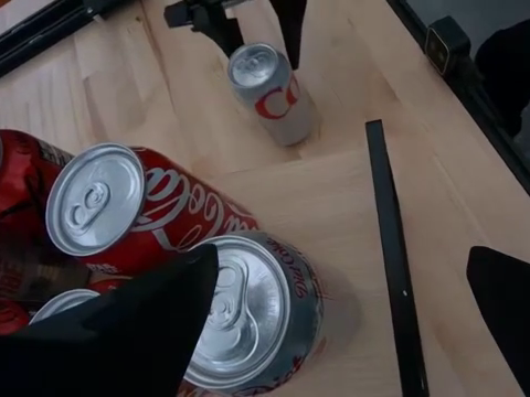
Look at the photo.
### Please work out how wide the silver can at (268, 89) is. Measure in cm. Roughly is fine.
5

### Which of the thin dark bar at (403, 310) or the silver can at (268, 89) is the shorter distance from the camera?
thin dark bar

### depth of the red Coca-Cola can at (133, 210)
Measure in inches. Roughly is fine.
6

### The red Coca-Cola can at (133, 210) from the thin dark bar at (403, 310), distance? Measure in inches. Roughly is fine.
6

